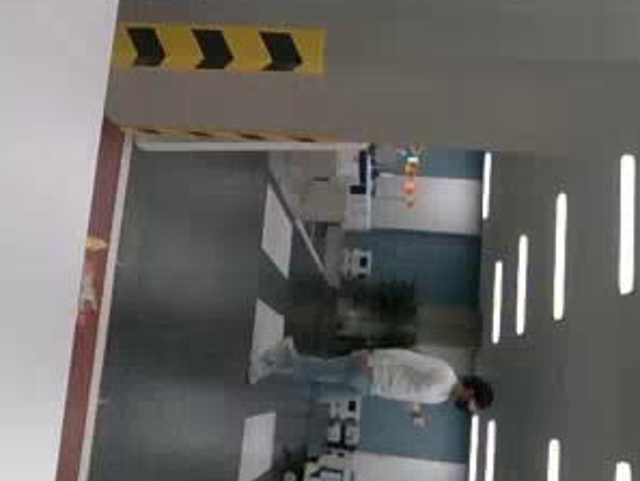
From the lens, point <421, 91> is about 2.5 m away.
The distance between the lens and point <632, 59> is 2.2 m.
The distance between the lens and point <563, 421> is 8.1 m.
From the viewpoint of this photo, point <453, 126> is 2.7 m away.
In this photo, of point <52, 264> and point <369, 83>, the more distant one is point <369, 83>.
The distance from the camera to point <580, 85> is 2.3 m.
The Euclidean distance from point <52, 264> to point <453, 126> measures 2.3 m.
